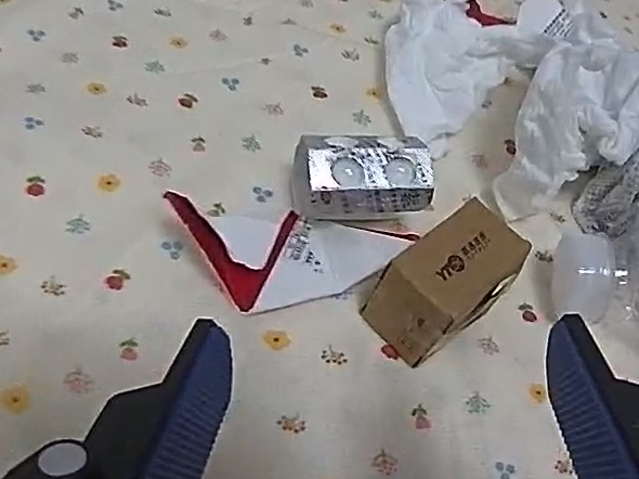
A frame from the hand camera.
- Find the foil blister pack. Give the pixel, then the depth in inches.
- (365, 176), 9 inches
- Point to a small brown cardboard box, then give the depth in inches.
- (442, 282), 8 inches
